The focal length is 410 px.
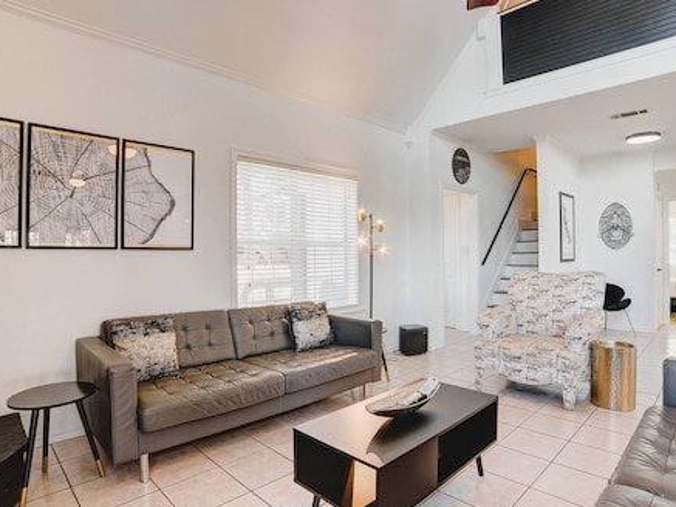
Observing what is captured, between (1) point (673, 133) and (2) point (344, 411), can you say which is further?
(1) point (673, 133)

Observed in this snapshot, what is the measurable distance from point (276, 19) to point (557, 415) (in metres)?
3.93

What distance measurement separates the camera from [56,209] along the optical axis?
281 cm

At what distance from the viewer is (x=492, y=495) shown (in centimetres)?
214

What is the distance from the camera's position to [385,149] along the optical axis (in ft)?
16.8

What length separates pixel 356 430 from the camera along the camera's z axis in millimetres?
1949

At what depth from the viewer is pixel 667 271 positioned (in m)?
6.72

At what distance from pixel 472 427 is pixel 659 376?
9.64 ft

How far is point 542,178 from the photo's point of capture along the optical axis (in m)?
5.33

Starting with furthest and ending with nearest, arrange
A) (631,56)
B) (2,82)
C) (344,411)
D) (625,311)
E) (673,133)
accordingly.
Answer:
(625,311)
(673,133)
(631,56)
(2,82)
(344,411)

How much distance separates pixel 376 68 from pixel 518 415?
359 cm

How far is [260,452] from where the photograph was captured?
2.69 meters

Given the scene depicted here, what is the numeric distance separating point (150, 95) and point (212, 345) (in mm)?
2018

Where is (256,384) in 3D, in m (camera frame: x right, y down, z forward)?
(-0.54, 0.87, 2.74)

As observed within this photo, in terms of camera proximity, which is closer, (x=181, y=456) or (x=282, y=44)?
(x=181, y=456)

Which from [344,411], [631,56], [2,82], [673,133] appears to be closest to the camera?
[344,411]

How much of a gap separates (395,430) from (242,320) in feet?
6.13

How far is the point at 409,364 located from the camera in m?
4.64

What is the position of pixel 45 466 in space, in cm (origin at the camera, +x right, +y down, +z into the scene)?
(-171, 125, 246)

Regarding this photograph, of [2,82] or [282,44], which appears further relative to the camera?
[282,44]

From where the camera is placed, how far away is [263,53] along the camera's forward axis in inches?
143

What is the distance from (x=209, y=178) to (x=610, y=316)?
6.36m

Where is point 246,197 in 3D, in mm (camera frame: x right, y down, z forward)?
(-844, -529, 3848)
